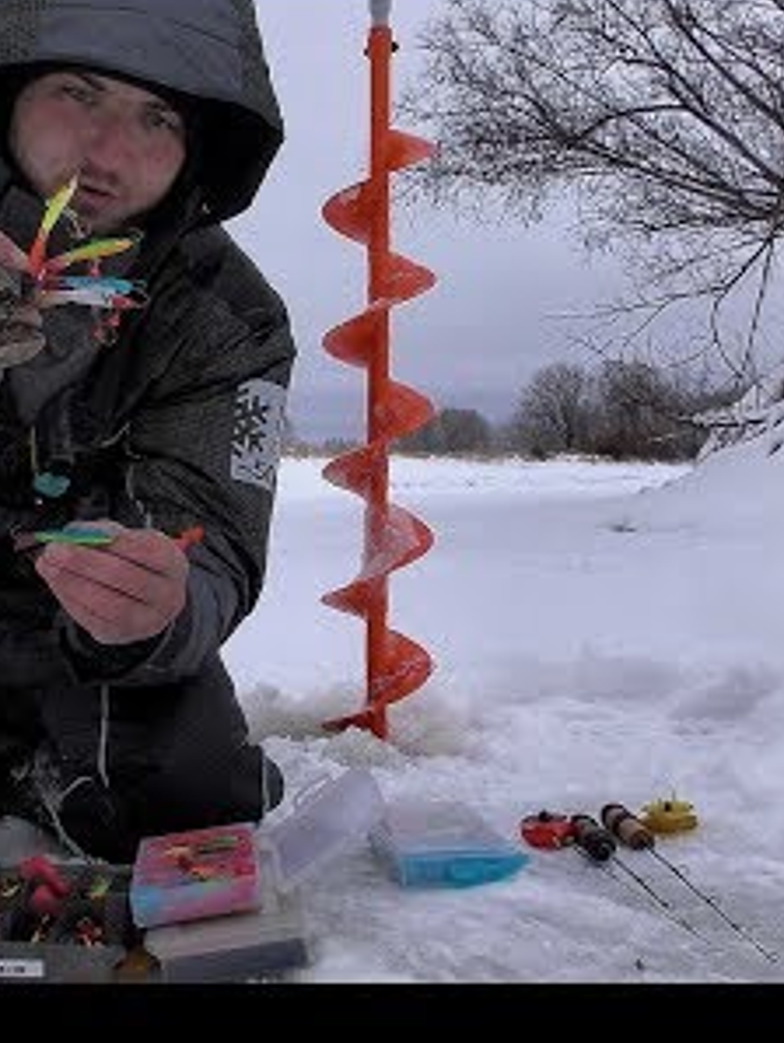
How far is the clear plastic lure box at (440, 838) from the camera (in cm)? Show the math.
Opposite edges: (371, 842), (523, 849)
True size: about 20.3 cm
Size in the image = sqrt((523 - 371)^2 + (849 - 842)^2) = 152 px
Focal length: about 1350 px
Distance from the camera = focal length * true size / size in the image = 1350 * 20.3 / 152 = 180.3 cm
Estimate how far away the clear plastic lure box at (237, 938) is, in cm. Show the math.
Opposite edges: (155, 970), (308, 929)
True size: about 17.0 cm
Size in the image = sqrt((308 - 155)^2 + (970 - 929)^2) = 158 px
Distance from the camera = focal length * true size / size in the image = 1350 * 17.0 / 158 = 145.3 cm
